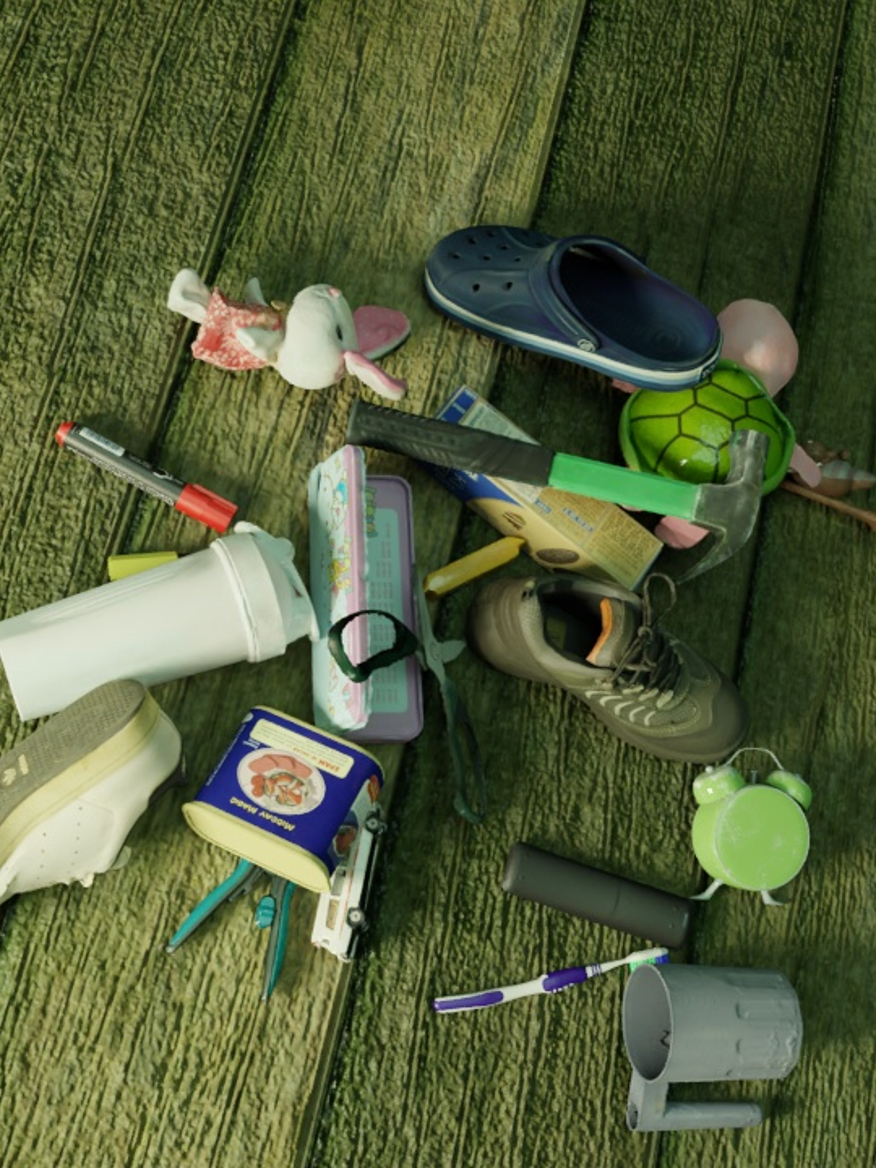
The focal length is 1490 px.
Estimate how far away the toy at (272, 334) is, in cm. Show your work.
Edge pixels: (168, 307), (408, 333)
Physical span parallel to the image plane ≈ 18.8 cm
Apparent span = √((408 - 168)² + (333 - 307)²) = 241 px
Distance from the camera = focal length · physical span / apparent span = 1490 · 18.8 / 241 = 116.2 cm
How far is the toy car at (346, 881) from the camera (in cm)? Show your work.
Edge pixels: (376, 810), (341, 961)
Physical span parallel to the image plane ≈ 11.2 cm
Apparent span = √((376 - 341)² + (961 - 810)²) = 155 px
Distance from the camera = focal length · physical span / apparent span = 1490 · 11.2 / 155 = 107.7 cm
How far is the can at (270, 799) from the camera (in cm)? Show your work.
Edge pixels: (219, 761), (363, 834)
Physical span parallel to the image plane ≈ 11.4 cm
Apparent span = √((363 - 219)² + (834 - 761)²) = 161 px
Distance from the camera = focal length · physical span / apparent span = 1490 · 11.4 / 161 = 105.5 cm
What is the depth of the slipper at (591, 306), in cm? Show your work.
Edge pixels: (428, 252), (721, 350)
Physical span parallel to the image plane ≈ 24.7 cm
Apparent span = √((721 - 428)² + (350 - 252)²) = 309 px
Distance from the camera = focal length · physical span / apparent span = 1490 · 24.7 / 309 = 119.1 cm
